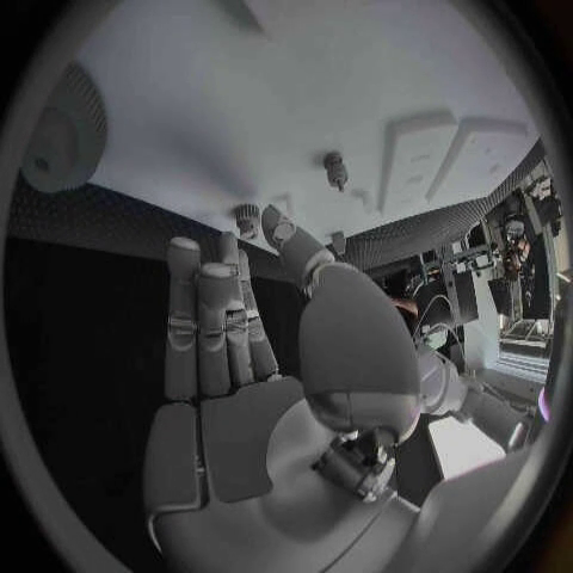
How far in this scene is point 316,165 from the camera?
3.90 inches

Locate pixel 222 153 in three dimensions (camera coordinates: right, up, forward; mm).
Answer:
(-34, 61, 77)

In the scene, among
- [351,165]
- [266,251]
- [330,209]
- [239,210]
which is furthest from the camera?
[266,251]

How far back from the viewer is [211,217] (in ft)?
0.432

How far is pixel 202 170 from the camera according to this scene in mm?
83

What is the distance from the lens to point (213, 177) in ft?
0.298

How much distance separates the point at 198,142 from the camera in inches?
2.57

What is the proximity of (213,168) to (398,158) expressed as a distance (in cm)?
12.7

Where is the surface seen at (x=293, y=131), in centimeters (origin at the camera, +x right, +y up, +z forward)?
(0.6, 6.8, 7.3)

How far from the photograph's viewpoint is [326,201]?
14.3cm

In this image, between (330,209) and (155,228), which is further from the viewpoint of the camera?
(330,209)

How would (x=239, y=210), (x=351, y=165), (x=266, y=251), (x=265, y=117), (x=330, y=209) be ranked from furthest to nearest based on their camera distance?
(x=266, y=251), (x=330, y=209), (x=239, y=210), (x=351, y=165), (x=265, y=117)

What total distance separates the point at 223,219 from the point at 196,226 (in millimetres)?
29

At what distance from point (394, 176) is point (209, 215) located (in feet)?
0.524

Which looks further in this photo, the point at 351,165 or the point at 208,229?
the point at 208,229

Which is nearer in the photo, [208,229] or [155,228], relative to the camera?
[155,228]

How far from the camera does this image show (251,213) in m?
0.127

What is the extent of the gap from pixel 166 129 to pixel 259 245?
0.166m

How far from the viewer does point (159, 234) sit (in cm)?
13.0

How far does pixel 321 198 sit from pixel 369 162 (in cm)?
5.1

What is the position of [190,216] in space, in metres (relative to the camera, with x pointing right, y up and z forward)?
(-0.079, 0.048, 0.121)

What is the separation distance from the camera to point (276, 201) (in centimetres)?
13.1
